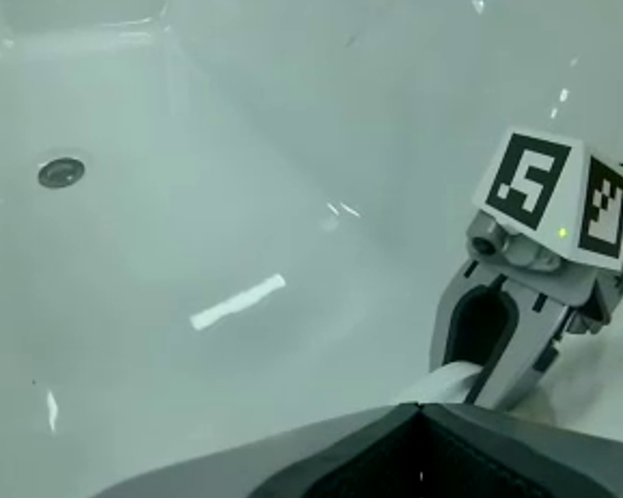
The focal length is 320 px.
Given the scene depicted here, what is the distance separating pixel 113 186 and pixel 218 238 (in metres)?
0.18

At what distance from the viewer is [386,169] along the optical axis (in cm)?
41.8

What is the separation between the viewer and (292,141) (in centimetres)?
52.4

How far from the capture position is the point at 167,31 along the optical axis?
776 millimetres

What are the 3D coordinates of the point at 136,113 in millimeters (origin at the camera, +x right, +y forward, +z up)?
(-329, 576, 241)

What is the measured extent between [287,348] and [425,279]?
19.2cm

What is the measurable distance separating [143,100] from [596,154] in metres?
0.72

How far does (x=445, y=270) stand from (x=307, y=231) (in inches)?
7.80

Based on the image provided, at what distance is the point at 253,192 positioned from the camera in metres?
0.50

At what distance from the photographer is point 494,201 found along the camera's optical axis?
185 millimetres

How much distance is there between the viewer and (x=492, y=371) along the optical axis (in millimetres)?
172

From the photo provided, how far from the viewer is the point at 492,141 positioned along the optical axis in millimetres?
315

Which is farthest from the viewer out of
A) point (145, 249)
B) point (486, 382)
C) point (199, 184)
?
point (199, 184)

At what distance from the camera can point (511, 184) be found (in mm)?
171

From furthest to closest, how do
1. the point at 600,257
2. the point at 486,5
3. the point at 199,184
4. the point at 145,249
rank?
the point at 199,184 > the point at 145,249 > the point at 486,5 > the point at 600,257

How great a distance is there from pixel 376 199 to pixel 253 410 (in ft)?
0.98

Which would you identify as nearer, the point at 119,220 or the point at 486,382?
the point at 486,382

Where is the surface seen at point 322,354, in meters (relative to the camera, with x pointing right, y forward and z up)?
(0.009, 0.357, -0.117)

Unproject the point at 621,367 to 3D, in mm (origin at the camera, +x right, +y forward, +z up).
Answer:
(314, 228, -131)

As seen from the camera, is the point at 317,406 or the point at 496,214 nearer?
the point at 496,214

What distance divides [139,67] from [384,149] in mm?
621

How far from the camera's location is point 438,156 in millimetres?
365

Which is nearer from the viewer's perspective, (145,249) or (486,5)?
(486,5)
